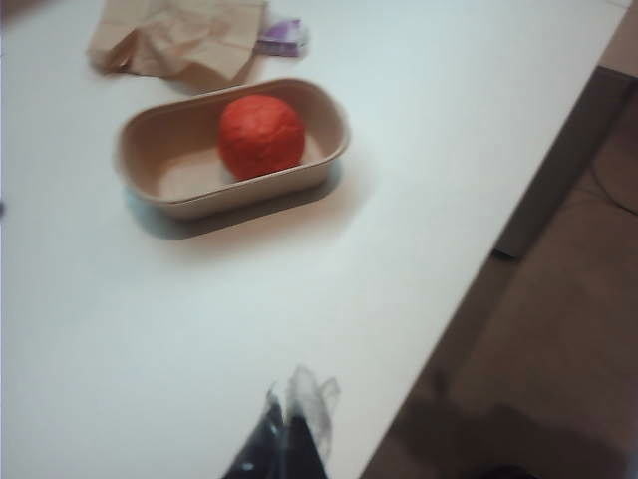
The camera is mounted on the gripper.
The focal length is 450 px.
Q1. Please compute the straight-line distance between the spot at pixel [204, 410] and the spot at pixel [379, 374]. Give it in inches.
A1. 4.7 in.

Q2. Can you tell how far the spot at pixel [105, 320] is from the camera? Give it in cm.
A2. 33.2 cm.

